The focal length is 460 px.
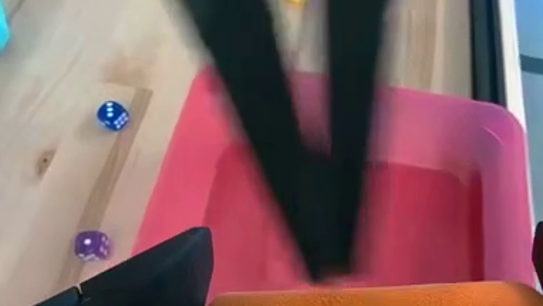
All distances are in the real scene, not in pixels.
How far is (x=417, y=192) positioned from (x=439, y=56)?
0.127m

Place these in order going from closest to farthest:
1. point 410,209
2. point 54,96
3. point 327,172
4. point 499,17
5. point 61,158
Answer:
point 327,172
point 410,209
point 61,158
point 54,96
point 499,17

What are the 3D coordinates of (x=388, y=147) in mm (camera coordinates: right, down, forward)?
(78, -4, 300)

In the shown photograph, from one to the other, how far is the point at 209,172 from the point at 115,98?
0.088m

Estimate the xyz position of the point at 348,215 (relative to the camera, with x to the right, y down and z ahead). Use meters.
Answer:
(0.011, 0.009, 0.063)

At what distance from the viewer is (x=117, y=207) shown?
11.66 inches

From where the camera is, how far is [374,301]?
8.1cm

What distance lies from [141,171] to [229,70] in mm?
257

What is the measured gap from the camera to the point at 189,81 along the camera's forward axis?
34.6 cm

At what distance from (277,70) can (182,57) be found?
0.307 meters

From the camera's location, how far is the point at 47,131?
1.063 feet

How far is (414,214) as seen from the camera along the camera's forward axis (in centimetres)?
29.0

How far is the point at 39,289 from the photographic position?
10.68 inches

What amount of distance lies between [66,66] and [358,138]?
0.334 metres

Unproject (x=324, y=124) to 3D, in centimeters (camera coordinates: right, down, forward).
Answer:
(0.7, -0.4, 6.2)

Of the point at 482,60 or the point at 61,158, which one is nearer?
the point at 61,158

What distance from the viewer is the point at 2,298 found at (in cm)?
26.9

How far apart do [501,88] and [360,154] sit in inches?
12.14

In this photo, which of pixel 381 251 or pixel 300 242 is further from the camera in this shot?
pixel 381 251

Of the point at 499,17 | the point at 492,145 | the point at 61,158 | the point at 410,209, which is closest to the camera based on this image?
the point at 492,145

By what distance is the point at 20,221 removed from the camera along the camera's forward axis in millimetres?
292

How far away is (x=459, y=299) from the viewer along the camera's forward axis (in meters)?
0.079

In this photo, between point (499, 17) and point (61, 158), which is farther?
point (499, 17)
